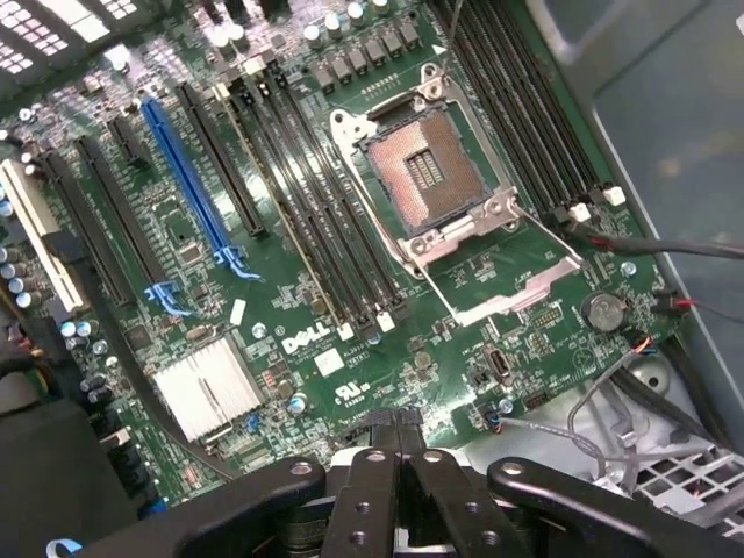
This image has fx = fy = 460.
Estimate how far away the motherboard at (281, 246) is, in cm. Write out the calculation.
True size ≈ 31.2 cm
Edges: (74, 357), (569, 92)
Size in the image = √((569 - 74)² + (357 - 92)²) = 561 px
Distance from the camera = focal length × true size / size in the image = 460 × 31.2 / 561 = 25.6 cm
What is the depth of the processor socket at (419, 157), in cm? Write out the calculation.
True size ≈ 5.9 cm
Edges: (401, 122), (450, 218)
Size in the image = √((450 - 401)² + (218 - 122)²) = 108 px
Distance from the camera = focal length × true size / size in the image = 460 × 5.9 / 108 = 25.1 cm
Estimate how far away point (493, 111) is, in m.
0.248
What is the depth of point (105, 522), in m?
0.206
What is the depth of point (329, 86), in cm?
24.8
